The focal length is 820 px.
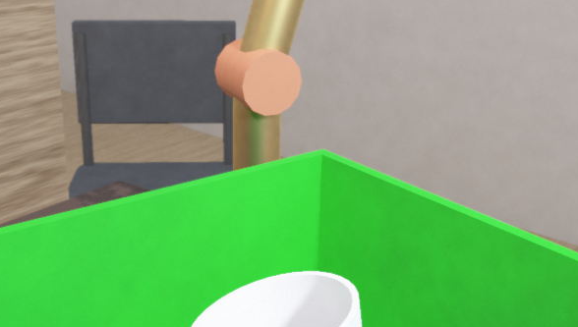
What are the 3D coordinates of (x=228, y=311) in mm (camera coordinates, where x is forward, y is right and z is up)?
(421, -31, -76)

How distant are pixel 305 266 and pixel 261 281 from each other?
160 millimetres

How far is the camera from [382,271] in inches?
21.18

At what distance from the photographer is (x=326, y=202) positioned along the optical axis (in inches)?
22.44

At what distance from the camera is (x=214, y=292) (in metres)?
0.538

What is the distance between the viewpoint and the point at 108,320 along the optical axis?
491 millimetres

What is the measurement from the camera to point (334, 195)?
56.2 centimetres

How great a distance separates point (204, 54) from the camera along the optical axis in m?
2.153

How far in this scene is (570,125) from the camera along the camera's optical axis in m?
2.807

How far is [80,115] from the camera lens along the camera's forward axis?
2.180 m

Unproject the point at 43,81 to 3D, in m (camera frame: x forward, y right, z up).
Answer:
(0.993, -0.297, 0.099)

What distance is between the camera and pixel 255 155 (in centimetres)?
73.4

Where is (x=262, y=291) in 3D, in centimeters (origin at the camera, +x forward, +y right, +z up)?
(42.7, -1.4, -6.6)
